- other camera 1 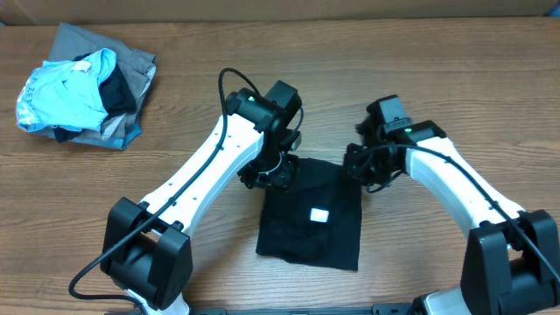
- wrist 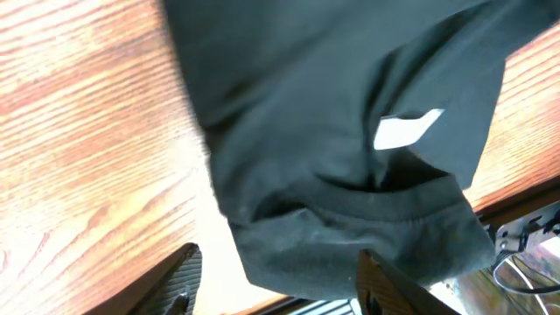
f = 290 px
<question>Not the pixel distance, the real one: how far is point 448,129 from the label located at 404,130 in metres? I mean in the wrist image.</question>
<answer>It comes to 0.046 m.</answer>
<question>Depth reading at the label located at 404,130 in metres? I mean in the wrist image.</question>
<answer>0.218 m from the camera.</answer>
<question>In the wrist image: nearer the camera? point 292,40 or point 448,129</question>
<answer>I'd say point 292,40.</answer>
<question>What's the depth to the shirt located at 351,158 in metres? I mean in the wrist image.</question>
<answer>0.222 m, roughly.</answer>
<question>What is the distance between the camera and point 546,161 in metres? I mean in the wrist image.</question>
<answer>Depth: 0.298 m.</answer>
